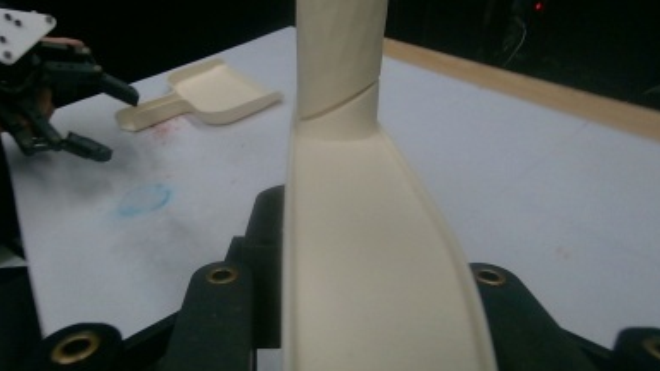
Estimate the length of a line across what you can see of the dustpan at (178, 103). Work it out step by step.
True span ≈ 18.4 cm
Opposite edges: (118, 124), (250, 80)
Span in pixels = √((250 − 118)² + (124 − 80)²) = 139 px
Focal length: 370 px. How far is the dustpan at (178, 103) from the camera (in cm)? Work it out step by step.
Depth = focal length × true span ÷ span in pixels = 370 × 18.4 ÷ 139 = 49.0 cm
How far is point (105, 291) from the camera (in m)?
0.28
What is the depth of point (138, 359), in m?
0.07
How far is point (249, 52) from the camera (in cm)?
61.6
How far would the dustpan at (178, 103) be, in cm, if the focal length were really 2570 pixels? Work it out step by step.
Depth = focal length × true span ÷ span in pixels = 2570 × 18.4 ÷ 139 = 340.2 cm
